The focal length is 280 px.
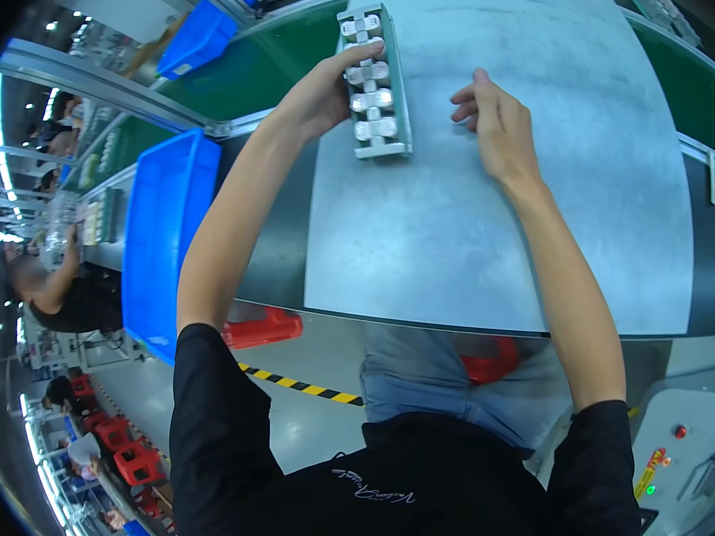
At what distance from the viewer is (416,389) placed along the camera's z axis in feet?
1.545

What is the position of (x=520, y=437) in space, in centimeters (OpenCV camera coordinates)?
(30.6, 33.0, 40.5)

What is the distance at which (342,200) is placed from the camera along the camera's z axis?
0.351m

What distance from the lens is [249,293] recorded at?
1.402ft

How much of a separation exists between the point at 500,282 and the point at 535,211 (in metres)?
0.091

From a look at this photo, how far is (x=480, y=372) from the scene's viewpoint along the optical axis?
579 millimetres

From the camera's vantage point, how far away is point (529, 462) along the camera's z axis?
41.5cm

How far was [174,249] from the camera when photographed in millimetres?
415

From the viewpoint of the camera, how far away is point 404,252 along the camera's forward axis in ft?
1.056

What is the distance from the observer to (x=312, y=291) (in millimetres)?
364

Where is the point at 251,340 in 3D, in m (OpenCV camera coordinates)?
(-0.444, 0.298, 1.092)

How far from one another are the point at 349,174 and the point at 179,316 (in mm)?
268

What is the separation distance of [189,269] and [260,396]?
176mm

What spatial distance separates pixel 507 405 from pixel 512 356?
332 mm

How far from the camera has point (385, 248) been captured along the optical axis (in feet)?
1.084

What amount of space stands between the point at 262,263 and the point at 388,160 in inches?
9.50

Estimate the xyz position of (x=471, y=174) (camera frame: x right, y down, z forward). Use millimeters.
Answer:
(129, -107, 292)
